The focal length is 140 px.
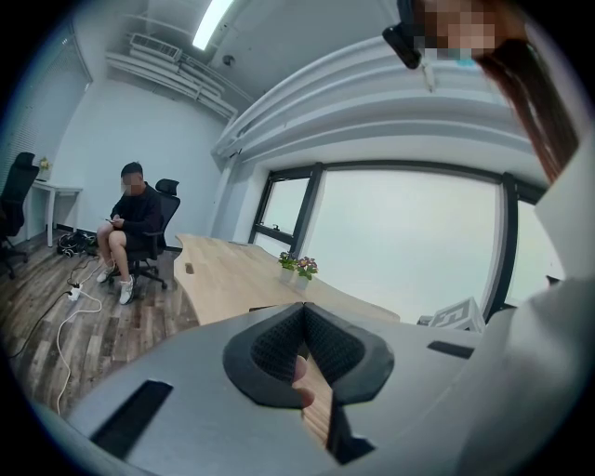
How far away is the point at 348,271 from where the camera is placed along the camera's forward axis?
1.135 metres

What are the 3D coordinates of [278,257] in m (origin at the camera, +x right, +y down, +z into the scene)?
(-0.255, 0.247, 1.629)

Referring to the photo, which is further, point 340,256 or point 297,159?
point 297,159

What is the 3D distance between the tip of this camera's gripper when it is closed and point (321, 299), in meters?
0.525

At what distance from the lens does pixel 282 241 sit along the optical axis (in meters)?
1.589

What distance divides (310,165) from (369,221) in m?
0.913

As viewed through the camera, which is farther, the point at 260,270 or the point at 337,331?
the point at 260,270

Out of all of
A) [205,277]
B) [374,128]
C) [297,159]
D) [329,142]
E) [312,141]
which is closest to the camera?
[205,277]

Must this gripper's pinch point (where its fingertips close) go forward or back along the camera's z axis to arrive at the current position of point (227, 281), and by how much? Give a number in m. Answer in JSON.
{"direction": "forward", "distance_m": 0.387}

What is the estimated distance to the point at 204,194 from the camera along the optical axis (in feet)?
7.188

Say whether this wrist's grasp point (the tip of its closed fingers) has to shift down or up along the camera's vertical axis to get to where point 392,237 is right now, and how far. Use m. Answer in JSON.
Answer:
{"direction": "up", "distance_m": 0.043}

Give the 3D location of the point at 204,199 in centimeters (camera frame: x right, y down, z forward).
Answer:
(-172.5, -66.8, 222.1)

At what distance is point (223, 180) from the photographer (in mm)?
2068

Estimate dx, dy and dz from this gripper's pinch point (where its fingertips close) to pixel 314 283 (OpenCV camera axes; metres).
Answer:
(0.076, 0.218, 0.673)

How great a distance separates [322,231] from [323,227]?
0.047 meters

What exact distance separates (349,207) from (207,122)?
2.827 meters

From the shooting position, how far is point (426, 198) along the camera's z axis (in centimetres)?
81.5

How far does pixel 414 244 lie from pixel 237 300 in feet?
3.657

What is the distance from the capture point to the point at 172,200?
1185 millimetres

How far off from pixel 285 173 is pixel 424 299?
6.381ft

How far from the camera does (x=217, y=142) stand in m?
1.785

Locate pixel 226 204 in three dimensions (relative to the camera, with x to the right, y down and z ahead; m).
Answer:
(-1.266, -0.553, 2.219)

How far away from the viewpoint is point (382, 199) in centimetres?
103.3

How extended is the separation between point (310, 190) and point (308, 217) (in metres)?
0.284

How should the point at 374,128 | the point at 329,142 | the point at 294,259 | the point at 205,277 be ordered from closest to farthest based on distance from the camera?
the point at 205,277 < the point at 294,259 < the point at 374,128 < the point at 329,142

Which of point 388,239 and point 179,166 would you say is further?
point 179,166

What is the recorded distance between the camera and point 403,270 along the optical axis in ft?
2.830
